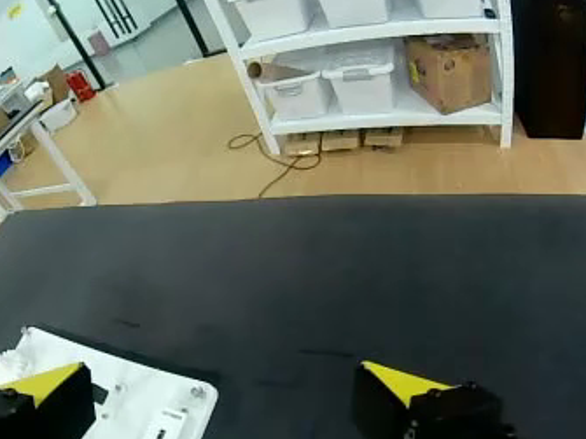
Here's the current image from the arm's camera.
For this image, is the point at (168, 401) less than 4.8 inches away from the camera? No.
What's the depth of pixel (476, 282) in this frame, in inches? Pixel (476, 282) sits about 11.1 inches away.
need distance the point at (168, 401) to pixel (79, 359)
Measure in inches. Roughly 5.3 inches.
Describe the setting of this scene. It is an indoor workspace with a dark work surface in front and a light wood-look floor behind it.
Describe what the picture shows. A gripper with black and yellow fingers is held over a dark surface with a flat white object at the lower left, while a white shelving unit with containers stands in the background.
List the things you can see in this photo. A dark tabletop, a white panel-like object, black and yellow gripper fingers, a white shelf with bins and a cardboard box, and a cable on the floor.
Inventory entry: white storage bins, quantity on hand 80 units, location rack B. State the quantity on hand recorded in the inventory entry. 80 units
